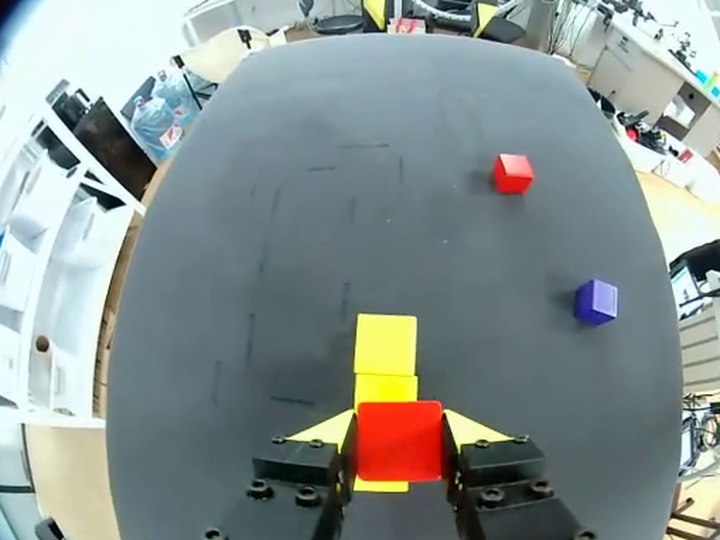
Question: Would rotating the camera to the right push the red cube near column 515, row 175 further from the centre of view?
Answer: no

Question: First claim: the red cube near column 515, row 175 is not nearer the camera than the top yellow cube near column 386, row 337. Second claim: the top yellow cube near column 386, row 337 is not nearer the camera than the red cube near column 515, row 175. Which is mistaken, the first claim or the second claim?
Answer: the second claim

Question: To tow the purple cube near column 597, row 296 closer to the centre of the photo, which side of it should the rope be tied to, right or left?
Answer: left

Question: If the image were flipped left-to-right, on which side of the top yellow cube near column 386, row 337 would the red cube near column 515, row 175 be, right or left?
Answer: left

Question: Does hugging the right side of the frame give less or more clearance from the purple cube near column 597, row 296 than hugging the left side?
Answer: less

